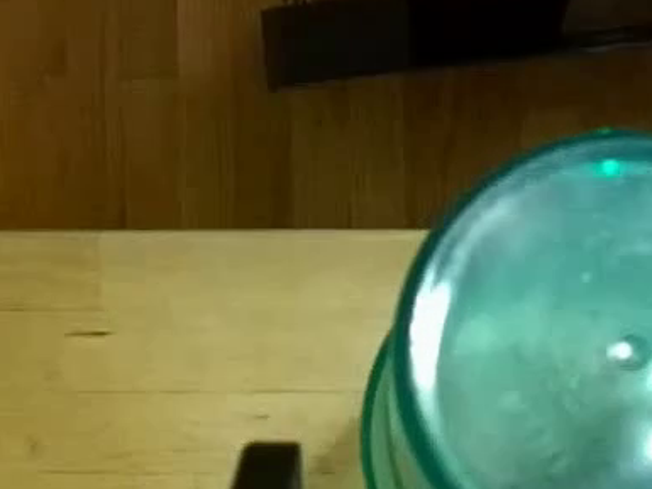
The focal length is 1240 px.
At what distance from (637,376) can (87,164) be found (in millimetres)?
1152

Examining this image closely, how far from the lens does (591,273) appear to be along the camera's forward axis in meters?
0.164

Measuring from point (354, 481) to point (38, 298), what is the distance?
4.06 inches

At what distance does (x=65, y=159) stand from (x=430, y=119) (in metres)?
0.369

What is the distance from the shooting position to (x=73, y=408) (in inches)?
13.94

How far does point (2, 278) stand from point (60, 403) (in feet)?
0.128

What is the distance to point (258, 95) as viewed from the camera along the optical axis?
4.111ft

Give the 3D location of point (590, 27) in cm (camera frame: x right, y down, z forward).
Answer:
(21.9, -17.8, 103.5)

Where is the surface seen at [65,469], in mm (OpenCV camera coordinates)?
(-74, 64, 354)

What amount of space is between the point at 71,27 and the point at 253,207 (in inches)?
10.11

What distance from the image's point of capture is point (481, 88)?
48.14 inches

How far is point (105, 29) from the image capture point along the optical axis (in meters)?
1.279

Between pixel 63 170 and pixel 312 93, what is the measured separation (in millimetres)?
263

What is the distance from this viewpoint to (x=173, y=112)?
1264 millimetres

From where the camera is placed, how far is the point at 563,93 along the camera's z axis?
47.71 inches

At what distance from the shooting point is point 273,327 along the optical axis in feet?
1.142

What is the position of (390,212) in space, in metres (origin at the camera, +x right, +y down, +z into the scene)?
(0.064, -0.031, 1.228)

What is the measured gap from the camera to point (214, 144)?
1.256 metres
